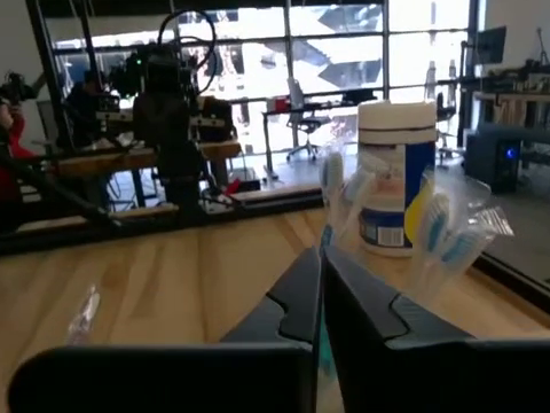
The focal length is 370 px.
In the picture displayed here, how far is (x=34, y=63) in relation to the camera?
3153mm

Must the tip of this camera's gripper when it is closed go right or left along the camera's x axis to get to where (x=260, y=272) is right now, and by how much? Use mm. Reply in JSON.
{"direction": "left", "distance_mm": 35}

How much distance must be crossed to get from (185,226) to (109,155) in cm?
112.2

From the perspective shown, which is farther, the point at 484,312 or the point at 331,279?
the point at 484,312

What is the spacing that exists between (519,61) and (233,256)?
413.2cm

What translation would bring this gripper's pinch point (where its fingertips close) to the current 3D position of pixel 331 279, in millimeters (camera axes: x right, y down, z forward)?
(-2, 0, -20)

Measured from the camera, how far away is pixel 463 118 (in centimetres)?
385.7

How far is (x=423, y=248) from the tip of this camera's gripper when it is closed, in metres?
0.114

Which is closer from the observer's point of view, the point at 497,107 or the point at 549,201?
the point at 549,201

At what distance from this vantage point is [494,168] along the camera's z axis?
10.200 feet

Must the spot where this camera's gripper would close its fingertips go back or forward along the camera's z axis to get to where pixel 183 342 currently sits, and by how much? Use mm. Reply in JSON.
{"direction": "forward", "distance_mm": 293}

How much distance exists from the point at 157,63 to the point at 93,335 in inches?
13.58

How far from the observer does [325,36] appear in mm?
4493

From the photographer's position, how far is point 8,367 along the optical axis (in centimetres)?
38.7

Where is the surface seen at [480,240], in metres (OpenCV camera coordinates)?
(0.113, 0.019, 0.199)

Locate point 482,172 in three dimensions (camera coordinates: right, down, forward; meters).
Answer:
(1.867, -0.302, 3.239)

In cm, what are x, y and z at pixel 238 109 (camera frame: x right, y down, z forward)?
(-43.3, -117.8, 455.1)

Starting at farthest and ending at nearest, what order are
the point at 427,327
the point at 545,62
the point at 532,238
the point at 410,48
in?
1. the point at 410,48
2. the point at 545,62
3. the point at 532,238
4. the point at 427,327

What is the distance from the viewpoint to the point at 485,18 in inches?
148.02

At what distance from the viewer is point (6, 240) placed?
27.15 inches

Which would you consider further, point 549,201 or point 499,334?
point 549,201

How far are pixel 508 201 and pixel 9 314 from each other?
3.381 meters

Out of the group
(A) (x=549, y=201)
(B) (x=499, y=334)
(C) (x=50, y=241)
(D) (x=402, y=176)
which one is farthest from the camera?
(A) (x=549, y=201)

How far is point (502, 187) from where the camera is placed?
316.8 centimetres

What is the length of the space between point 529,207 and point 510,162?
18.22 inches

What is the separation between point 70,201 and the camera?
67.5 cm

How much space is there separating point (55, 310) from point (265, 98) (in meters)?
4.371
